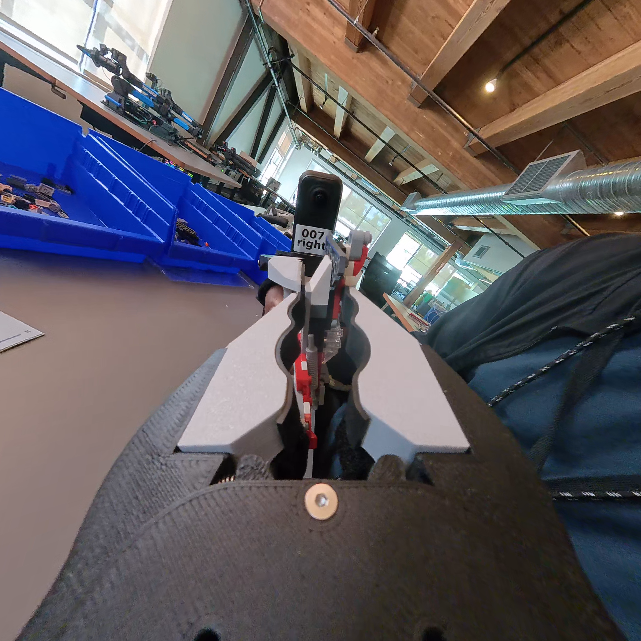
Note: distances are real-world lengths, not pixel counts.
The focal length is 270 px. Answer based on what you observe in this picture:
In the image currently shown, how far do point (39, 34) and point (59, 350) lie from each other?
380.5cm

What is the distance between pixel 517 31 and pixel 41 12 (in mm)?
4253

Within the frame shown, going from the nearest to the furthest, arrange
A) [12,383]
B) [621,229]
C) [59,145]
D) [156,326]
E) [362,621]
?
1. [362,621]
2. [12,383]
3. [156,326]
4. [59,145]
5. [621,229]

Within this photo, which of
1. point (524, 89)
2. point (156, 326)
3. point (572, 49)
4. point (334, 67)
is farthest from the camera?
point (334, 67)

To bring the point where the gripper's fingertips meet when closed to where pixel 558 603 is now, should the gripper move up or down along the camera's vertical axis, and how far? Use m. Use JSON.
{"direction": "down", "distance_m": 0.057}

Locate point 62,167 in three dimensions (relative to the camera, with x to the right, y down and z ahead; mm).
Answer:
(-462, -274, 483)

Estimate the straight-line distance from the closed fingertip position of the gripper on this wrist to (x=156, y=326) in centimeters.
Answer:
27.2

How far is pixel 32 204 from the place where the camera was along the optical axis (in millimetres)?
378

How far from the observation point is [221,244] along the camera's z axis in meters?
0.630

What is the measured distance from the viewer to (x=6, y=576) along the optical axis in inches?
5.12

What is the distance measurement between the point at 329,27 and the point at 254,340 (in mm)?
5738

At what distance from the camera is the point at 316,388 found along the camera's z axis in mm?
149

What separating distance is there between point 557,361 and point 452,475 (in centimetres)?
24.8

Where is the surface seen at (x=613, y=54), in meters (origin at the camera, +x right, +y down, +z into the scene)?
(2.522, -2.287, 2.312)

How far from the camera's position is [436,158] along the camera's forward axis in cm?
450.7

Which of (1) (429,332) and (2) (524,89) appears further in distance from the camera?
(2) (524,89)

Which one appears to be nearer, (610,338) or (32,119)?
(610,338)

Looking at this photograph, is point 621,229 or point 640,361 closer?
point 640,361

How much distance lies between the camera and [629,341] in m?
0.215

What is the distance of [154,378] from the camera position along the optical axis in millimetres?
270

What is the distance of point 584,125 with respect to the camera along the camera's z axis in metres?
3.074

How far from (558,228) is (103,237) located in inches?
257.57

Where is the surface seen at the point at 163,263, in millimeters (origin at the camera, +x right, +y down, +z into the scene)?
(-261, -94, 446)

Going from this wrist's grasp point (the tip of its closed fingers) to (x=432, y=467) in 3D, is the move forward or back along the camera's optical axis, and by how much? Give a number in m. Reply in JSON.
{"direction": "back", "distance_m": 0.093}

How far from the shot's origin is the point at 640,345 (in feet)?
0.679

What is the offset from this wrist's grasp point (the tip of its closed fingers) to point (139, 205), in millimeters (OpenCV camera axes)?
(-285, -165, 270)

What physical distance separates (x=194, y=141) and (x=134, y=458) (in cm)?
515.7
